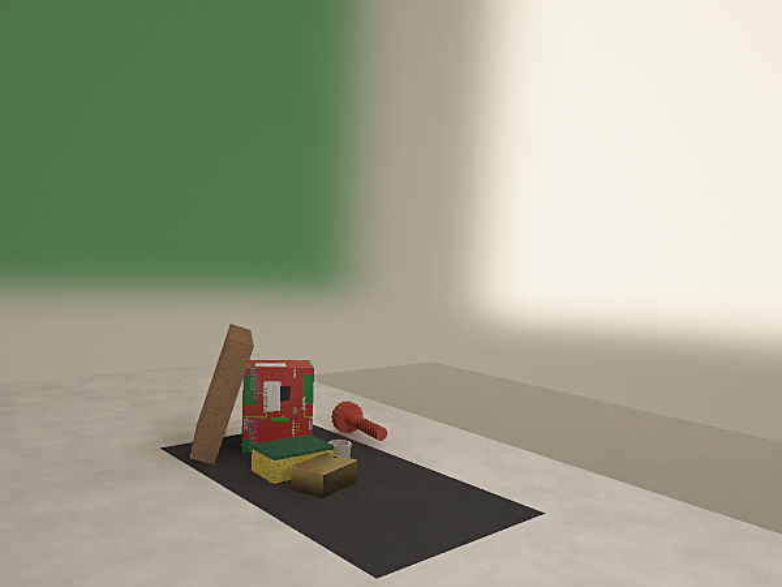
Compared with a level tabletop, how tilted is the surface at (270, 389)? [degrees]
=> 90 deg
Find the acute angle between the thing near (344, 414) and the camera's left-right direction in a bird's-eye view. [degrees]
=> 58 deg
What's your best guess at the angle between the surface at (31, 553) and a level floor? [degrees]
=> 0 deg
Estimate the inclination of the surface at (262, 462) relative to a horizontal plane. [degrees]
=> 89 deg
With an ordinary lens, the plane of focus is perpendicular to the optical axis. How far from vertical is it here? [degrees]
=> 4 deg
